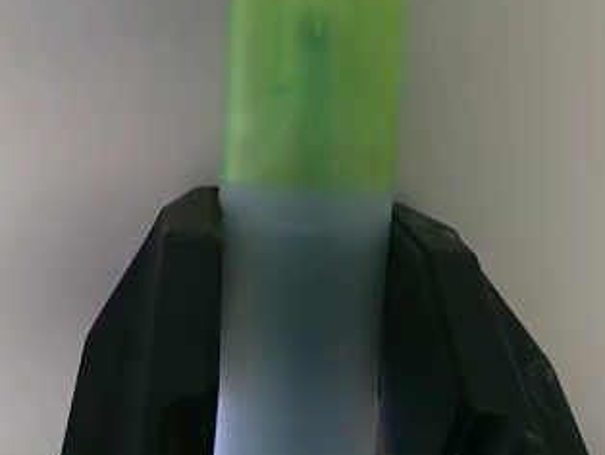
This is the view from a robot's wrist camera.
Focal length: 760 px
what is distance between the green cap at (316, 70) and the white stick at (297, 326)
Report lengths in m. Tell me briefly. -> Somewhere around 0.037m.
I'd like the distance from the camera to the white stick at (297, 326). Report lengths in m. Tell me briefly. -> About 0.110m.
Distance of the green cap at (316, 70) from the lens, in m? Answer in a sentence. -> Its depth is about 0.107m.
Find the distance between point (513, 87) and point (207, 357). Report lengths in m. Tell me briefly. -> Around 0.067m.
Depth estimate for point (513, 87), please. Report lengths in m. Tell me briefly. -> Roughly 0.119m from the viewpoint.
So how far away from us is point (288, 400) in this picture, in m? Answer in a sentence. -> I'd say 0.111m.
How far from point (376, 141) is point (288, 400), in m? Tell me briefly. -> Approximately 0.039m.
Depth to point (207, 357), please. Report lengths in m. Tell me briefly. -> Maybe 0.082m.
